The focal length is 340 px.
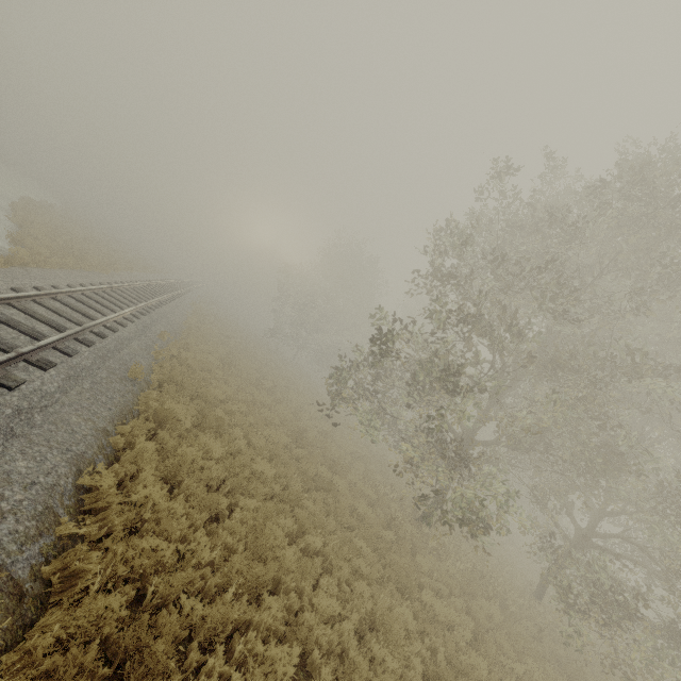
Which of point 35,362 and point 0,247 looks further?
point 0,247

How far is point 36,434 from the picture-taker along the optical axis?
17.6 feet

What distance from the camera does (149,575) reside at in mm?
4742

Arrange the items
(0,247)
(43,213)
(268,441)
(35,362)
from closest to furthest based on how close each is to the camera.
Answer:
(35,362), (268,441), (0,247), (43,213)

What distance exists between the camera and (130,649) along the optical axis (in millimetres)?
3676

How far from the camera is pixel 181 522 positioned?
5902mm

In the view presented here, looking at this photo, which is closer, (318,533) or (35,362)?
(35,362)

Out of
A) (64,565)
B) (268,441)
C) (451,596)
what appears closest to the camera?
(64,565)

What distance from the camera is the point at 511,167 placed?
11508mm

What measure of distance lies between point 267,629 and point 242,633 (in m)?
0.42

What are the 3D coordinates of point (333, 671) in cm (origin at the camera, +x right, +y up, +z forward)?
(-11, -517, 531)

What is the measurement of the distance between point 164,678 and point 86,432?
4161 millimetres

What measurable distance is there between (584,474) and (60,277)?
21.5m

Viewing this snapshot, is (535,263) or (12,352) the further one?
(535,263)

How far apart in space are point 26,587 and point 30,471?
1589 millimetres

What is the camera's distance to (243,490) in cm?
860

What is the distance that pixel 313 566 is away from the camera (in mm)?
7301

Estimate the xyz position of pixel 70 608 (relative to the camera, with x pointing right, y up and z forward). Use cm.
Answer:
(-277, -275, 349)

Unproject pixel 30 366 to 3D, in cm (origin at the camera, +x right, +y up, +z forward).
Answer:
(-603, -51, 662)

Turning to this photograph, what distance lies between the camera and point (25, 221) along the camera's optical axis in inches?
786

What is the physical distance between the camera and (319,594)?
6.33 m

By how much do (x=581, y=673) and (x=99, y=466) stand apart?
14.0 m

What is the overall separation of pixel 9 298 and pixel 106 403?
13.0ft
